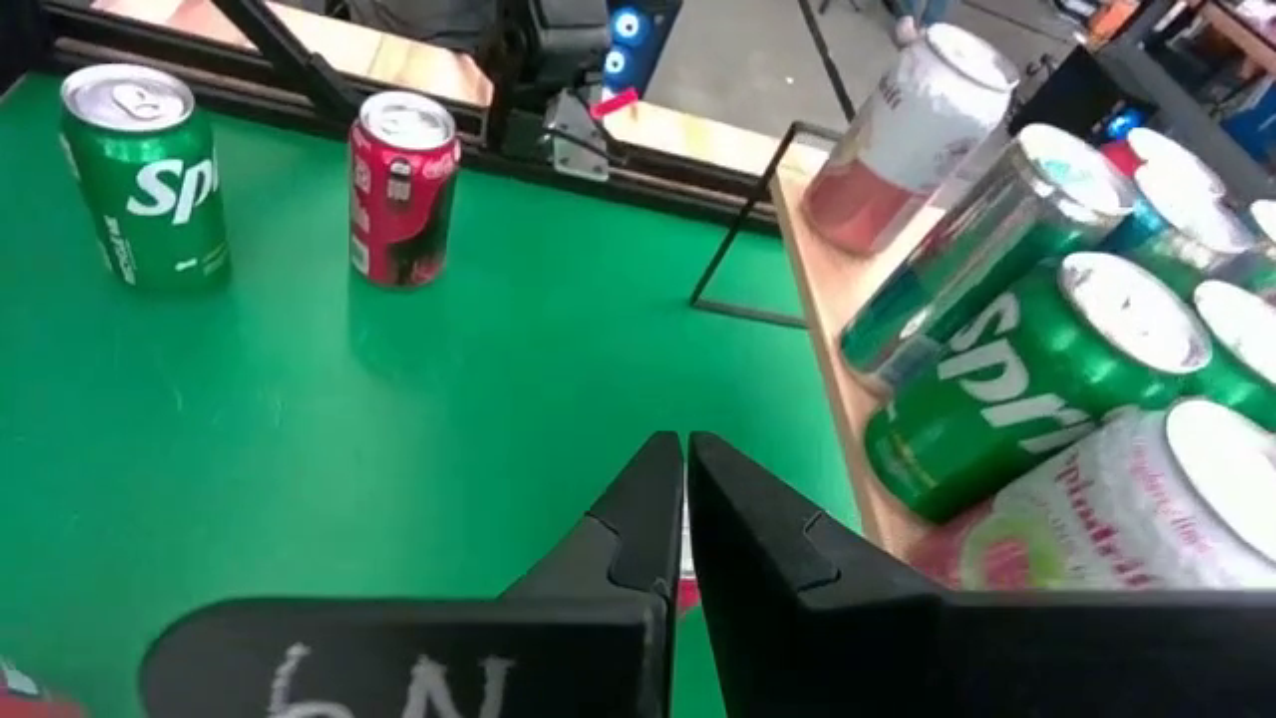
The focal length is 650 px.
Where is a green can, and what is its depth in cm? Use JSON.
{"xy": [134, 122], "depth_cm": 31.7}
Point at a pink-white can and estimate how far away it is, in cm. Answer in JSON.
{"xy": [932, 112], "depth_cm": 32.9}
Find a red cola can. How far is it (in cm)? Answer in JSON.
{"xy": [405, 146], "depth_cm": 37.1}
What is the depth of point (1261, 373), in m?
0.226
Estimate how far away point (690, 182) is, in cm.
64.3
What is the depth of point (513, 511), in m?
0.389
